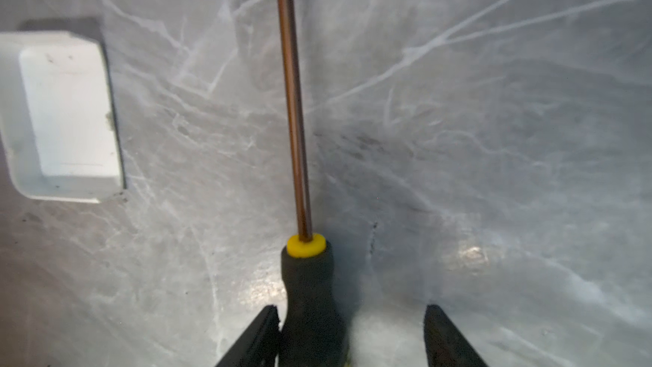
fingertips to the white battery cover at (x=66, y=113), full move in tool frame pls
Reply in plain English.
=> In the end effector's own frame, reaching the white battery cover at (x=66, y=113) takes a move of 108 mm left, 64 mm up and 36 mm forward.
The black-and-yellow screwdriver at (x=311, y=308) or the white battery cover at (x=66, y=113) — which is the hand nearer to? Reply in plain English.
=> In the comparison of the black-and-yellow screwdriver at (x=311, y=308) and the white battery cover at (x=66, y=113), the gripper's nearest is the black-and-yellow screwdriver.
